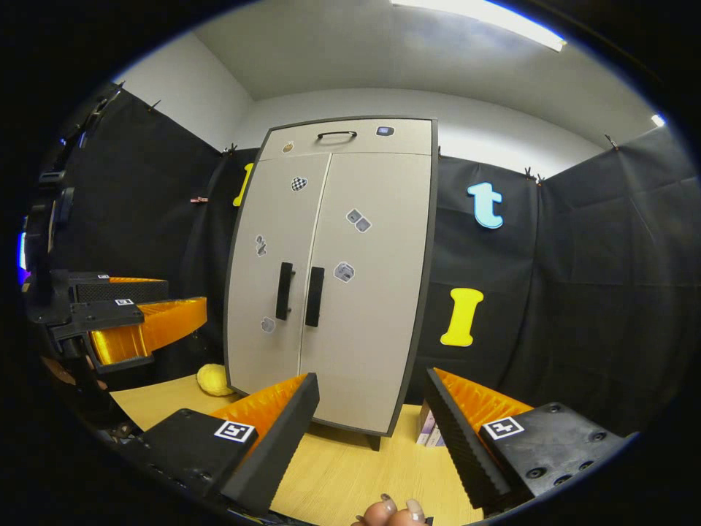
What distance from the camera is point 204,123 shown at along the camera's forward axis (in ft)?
3.894

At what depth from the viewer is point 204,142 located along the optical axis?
3.457 ft

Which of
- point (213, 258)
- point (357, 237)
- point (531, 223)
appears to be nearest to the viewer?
point (357, 237)

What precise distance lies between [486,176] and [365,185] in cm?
86.4

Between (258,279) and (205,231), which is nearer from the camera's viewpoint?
(258,279)

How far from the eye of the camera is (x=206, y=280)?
116.0 centimetres

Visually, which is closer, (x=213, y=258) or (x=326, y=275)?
(x=326, y=275)

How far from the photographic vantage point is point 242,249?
588 millimetres

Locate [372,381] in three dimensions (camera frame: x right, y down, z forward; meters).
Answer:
(0.047, 0.309, 0.469)

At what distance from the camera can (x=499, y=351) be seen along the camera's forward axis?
0.882 metres

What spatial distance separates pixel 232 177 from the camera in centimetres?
118.3

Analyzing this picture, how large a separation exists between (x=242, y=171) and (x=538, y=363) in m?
1.982

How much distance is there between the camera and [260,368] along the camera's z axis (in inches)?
21.36

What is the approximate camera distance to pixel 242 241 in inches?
23.28

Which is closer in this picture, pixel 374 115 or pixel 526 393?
pixel 374 115

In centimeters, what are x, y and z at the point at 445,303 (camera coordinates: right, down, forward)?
(41.6, 20.3, 95.2)

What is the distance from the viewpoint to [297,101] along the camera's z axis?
1.437 metres

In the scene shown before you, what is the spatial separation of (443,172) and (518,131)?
0.874 metres

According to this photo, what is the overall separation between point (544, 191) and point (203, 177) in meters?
1.985

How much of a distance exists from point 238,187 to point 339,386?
124.1cm

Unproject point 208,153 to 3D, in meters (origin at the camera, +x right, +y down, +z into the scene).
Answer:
(-0.923, -0.792, 1.122)

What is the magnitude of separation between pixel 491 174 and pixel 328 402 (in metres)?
1.321

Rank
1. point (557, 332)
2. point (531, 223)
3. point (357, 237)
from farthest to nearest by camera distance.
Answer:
point (531, 223), point (557, 332), point (357, 237)
